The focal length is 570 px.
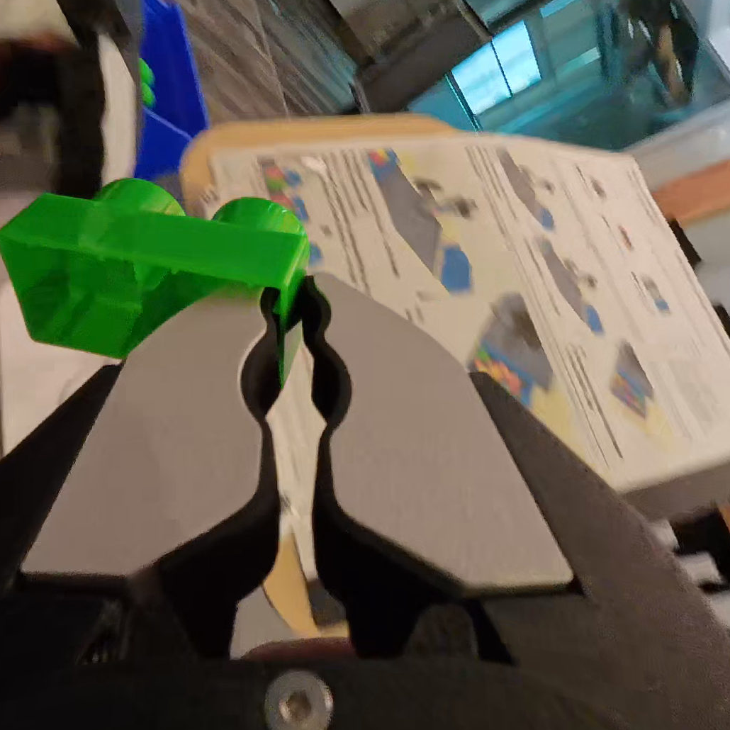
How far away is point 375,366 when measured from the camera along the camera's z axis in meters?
0.098

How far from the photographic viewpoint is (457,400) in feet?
0.305

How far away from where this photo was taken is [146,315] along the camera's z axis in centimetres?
12.1

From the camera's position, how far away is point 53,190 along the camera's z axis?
155 millimetres

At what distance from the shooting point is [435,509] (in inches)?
3.02

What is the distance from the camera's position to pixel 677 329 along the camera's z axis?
1.616ft

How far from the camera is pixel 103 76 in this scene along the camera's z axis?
0.553ft

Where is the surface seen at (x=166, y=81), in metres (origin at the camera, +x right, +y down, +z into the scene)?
(-0.218, -0.309, 0.563)

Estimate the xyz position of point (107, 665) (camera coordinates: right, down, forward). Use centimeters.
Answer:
(-2.5, 2.7, 5.4)

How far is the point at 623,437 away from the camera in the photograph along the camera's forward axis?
1.330 ft

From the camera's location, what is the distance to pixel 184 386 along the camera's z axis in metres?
0.089
